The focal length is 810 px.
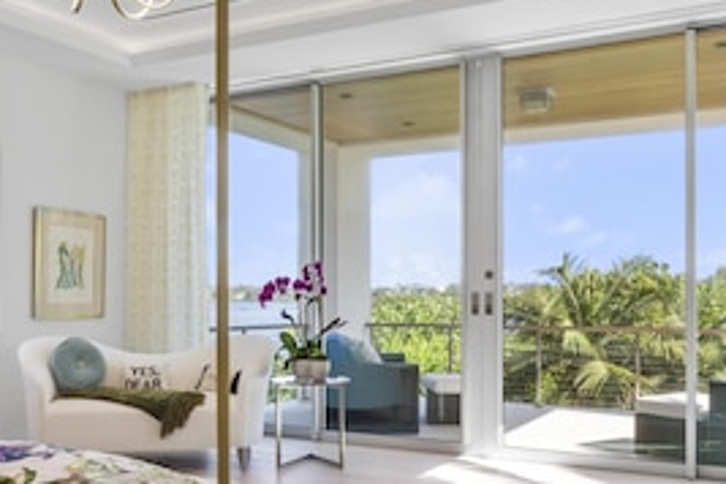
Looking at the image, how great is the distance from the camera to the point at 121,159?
6197 millimetres

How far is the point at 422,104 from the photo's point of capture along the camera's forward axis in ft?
18.5

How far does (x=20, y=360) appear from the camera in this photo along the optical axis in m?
4.82

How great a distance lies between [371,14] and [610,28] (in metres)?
1.39

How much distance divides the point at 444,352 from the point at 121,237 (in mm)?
2601

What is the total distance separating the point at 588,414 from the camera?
4.93 m

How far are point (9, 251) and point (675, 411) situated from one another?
430 cm

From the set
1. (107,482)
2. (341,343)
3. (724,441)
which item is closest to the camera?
(107,482)

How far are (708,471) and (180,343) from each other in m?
3.65

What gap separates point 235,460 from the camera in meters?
4.92

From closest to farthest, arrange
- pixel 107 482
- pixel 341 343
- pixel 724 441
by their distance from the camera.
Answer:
pixel 107 482 → pixel 724 441 → pixel 341 343

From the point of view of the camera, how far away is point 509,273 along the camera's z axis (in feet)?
17.0

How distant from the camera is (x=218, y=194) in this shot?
95.6 inches

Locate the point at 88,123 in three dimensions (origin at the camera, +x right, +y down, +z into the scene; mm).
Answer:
(-1982, -832, 5959)

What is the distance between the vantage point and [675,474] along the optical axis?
180 inches

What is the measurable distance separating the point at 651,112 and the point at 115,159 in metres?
3.78

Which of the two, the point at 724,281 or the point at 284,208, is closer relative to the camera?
the point at 724,281

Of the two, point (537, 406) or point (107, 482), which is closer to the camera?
point (107, 482)

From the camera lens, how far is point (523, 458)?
5022mm

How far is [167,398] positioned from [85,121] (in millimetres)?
2336

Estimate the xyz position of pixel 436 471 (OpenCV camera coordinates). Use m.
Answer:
(0.44, 1.38, 4.72)

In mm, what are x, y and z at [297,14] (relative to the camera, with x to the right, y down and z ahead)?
(-397, -1364, 5071)

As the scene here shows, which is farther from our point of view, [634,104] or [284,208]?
[284,208]
